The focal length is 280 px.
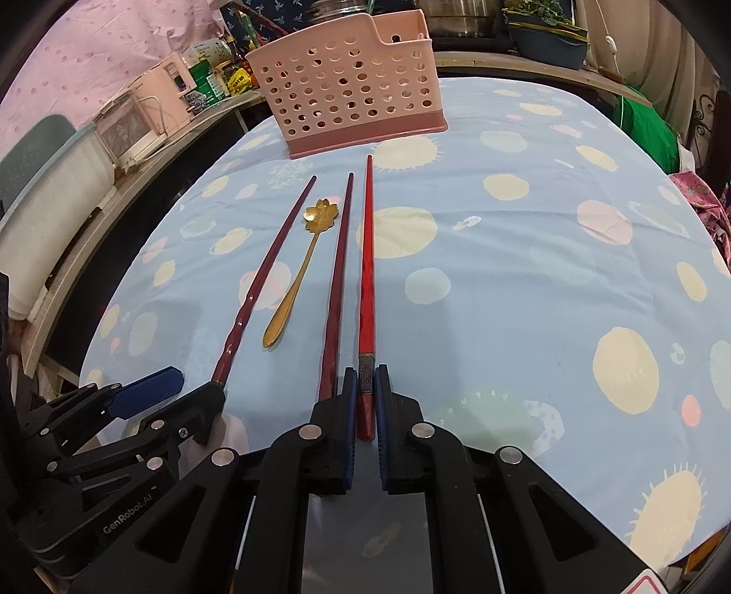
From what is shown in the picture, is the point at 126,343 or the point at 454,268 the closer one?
the point at 454,268

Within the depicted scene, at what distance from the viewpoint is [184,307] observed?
196 mm

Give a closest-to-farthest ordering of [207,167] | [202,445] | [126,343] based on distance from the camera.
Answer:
[202,445], [126,343], [207,167]

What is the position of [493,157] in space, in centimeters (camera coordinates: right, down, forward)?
(10.9, -12.8, 20.2)

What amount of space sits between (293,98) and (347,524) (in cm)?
34.6

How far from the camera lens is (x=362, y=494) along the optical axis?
0.326ft

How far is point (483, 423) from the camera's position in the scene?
10.4 cm

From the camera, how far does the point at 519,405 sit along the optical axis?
4.08 inches

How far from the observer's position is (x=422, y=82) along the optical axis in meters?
0.211

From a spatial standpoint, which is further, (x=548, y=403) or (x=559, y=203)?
(x=559, y=203)

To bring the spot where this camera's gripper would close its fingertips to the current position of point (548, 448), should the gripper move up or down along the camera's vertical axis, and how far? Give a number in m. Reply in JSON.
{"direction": "down", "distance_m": 0.022}

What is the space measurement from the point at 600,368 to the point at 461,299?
3.22 inches

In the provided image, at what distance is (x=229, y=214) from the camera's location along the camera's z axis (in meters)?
0.258

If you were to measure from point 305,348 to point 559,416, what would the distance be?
0.424 ft

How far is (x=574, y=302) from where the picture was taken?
0.119 metres

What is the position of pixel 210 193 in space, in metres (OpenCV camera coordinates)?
(-0.210, -0.152, 0.314)

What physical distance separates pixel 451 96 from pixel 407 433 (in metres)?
0.443

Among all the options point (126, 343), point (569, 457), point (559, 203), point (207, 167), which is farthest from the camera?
point (207, 167)

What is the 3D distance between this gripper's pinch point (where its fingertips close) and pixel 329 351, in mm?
27

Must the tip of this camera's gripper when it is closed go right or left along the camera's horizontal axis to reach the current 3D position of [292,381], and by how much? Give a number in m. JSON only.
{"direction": "left", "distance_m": 0.040}

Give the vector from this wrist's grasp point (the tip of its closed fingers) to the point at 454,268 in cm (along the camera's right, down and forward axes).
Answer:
(4.7, -5.8, 2.2)

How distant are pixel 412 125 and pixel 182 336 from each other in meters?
0.290

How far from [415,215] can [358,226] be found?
3.9 cm

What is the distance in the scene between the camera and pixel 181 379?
0.500ft

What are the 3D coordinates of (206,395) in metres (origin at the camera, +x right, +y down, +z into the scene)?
(-0.085, 0.046, 0.127)

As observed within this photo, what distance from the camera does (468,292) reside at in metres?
0.141

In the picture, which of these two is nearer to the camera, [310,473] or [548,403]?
[310,473]
